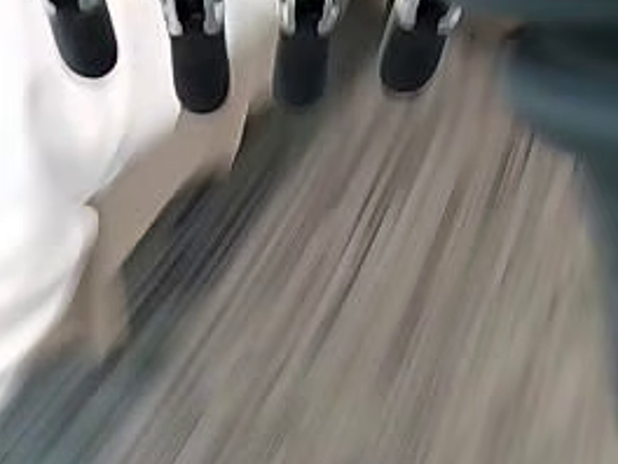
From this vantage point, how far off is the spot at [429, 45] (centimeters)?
18.7 cm.

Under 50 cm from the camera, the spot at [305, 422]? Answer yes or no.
No.

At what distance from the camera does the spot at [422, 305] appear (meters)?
1.173 m.

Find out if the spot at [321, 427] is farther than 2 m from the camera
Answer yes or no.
No.

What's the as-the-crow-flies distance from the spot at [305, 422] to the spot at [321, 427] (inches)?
1.0 in.

